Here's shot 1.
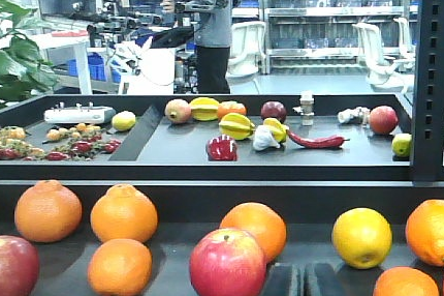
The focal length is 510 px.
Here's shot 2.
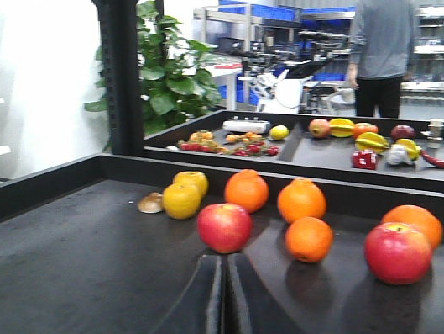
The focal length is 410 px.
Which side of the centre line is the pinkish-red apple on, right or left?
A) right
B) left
A
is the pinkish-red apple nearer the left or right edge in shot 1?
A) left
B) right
A
